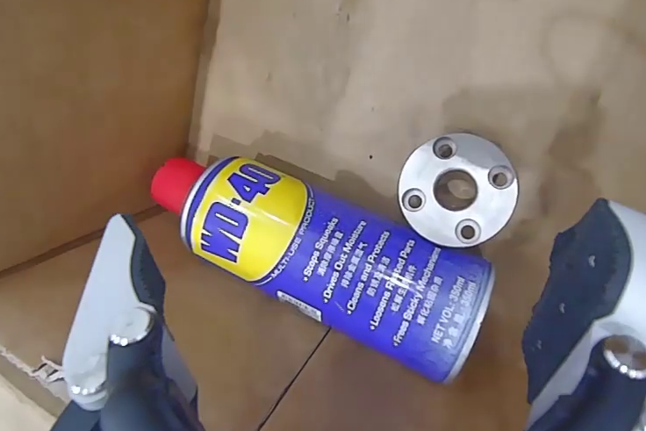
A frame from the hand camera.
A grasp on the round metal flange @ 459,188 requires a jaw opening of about 55 millimeters.
